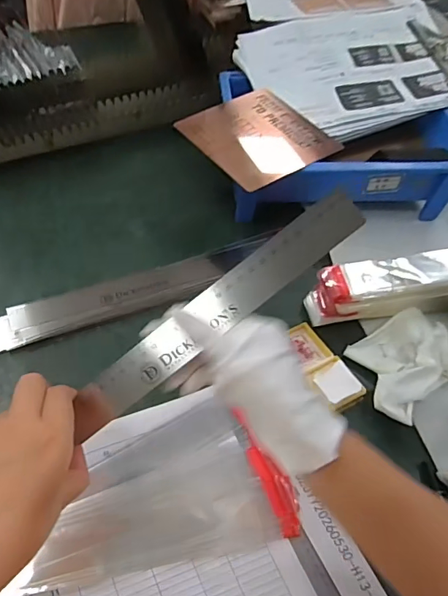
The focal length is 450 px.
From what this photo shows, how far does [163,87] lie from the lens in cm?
76.8

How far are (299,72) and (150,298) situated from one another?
0.394 m

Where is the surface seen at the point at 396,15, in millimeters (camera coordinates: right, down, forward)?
(236, -390, 806)

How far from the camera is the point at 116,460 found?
1.362ft

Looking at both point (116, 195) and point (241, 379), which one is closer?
point (241, 379)

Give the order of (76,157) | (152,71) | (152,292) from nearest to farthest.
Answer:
(152,292)
(76,157)
(152,71)

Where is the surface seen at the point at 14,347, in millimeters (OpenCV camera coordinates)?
(-238, 58, 479)

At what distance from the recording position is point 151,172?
0.684m

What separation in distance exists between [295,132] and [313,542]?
1.633 ft

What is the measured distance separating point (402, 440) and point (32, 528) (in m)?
0.382

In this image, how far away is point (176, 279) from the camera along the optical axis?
0.559m

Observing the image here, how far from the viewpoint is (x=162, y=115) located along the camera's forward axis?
2.391ft

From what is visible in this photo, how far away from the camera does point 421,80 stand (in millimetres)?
742

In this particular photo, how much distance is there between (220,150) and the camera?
62.6 cm

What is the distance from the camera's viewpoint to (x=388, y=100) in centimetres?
70.9

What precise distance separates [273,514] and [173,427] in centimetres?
13.1

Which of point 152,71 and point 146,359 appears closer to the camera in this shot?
point 146,359

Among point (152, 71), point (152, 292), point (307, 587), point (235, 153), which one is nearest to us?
point (307, 587)

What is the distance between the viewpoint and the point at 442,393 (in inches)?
19.76

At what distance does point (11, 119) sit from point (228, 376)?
584 millimetres

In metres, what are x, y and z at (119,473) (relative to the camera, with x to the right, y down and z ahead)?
(-0.104, 0.174, 0.406)

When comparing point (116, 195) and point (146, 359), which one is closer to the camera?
point (146, 359)

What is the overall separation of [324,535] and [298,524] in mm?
25
